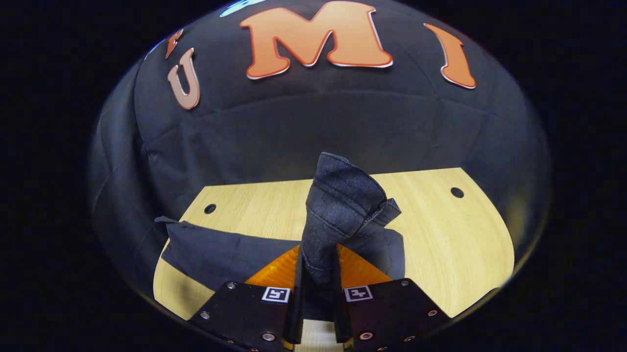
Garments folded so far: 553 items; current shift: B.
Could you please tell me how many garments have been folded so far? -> So far, 553 items have been folded.
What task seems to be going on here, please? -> Handling or folding dark fabric
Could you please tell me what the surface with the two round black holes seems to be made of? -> It seems to be made of light-coloured wood or a wood-look laminate.
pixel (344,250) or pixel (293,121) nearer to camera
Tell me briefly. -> Pixel (344,250) is closest.
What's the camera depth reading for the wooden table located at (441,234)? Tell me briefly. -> Roughly 27.9 centimetres.
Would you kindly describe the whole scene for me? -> A two-fingered gripper with orange fingers and black-and-white square markers holds up part of a dark piece of fabric over a pale wood-look tabletop. Behind the table is a dark backdrop with large orange letters, including a U, an M and an I. The view is a wide, rounded fisheye image with black corners.
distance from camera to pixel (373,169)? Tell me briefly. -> Estimated at 51.5 centimetres.
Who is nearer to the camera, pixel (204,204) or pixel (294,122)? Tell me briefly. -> Pixel (294,122), it seems.
